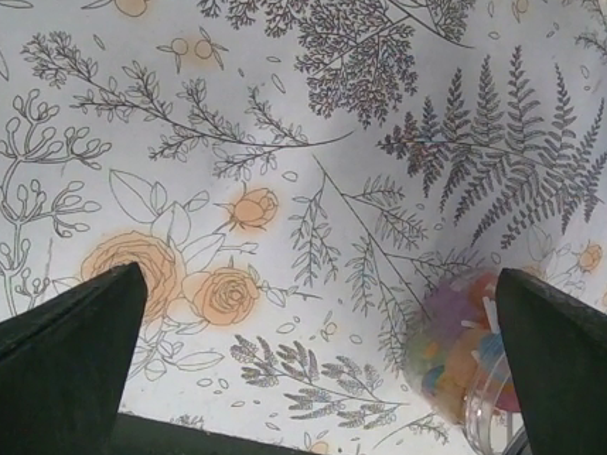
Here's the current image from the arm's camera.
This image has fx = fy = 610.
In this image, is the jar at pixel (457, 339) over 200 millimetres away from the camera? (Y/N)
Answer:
Y.
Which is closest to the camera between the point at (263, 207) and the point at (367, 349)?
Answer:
The point at (263, 207).
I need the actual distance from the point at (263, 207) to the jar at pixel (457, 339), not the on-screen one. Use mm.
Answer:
About 116 millimetres.
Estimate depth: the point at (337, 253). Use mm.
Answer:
About 279 millimetres.
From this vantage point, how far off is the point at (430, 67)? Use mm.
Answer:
About 271 millimetres.
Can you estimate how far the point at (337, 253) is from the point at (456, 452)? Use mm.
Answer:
About 161 millimetres.
